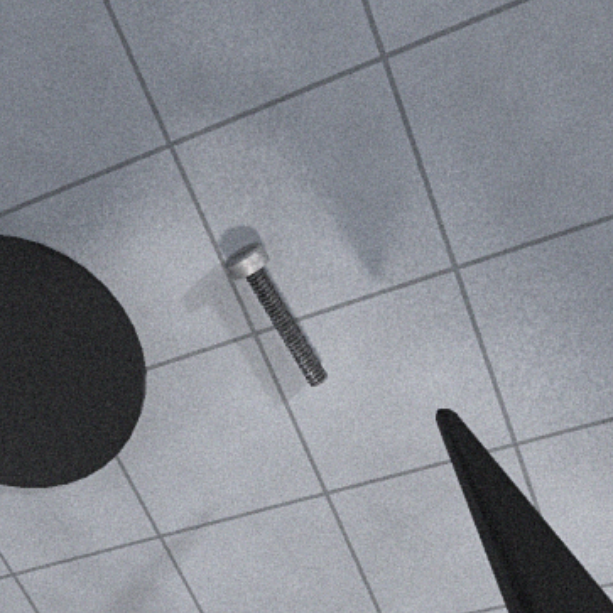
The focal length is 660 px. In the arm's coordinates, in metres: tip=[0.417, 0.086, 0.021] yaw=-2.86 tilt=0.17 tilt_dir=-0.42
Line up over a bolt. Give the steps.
Bolt: at (276, 308)
Spot straight below the gripper: (224, 319)
Error right in the image ≈ 0.015 m
Error up in the image ≈ 0.009 m
Image right, in the arm's axes = (cos(yaw), sin(yaw)) = (cos(-2.86), sin(-2.86)) = (-0.961, -0.278)
Image up, in the arm's axes = (-sin(yaw), cos(yaw)) = (0.278, -0.961)
Move = error right × image right + error up × image up = 0.015 × (-0.961, -0.278) + 0.009 × (0.278, -0.961) = (-0.012, -0.013) m
Goal = tip + move = (0.417, 0.086) + (-0.012, -0.013) = (0.405, 0.073) m
Distance to move = √((-0.012)² + (-0.013)²) = 0.018 m
Lined up already (within 0.02 m)? 0.018 < 0.02, so yes
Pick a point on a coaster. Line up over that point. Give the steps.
Coaster: at (10, 360)
Spot straight below the gripper: (224, 319)
Error right in the image ≈ -0.064 m
Error up in the image ≈ -0.016 m
Image right, in the arm's axes = (cos(yaw), sin(yaw)) = (cos(-2.86), sin(-2.86)) = (-0.961, -0.278)
Image up, in the arm's axes = (-sin(yaw), cos(yaw)) = (0.278, -0.961)
Move = error right × image right + error up × image up = -0.064 × (-0.961, -0.278) + (-0.016) × (0.278, -0.961) = (0.057, 0.033) m
Goal = tip + move = (0.417, 0.086) + (0.057, 0.033) = (0.474, 0.119) m
Distance to move = √(0.057² + 0.033²) = 0.066 m
Lined up already (within 0.02 m)? 0.066 ≥ 0.02, so no
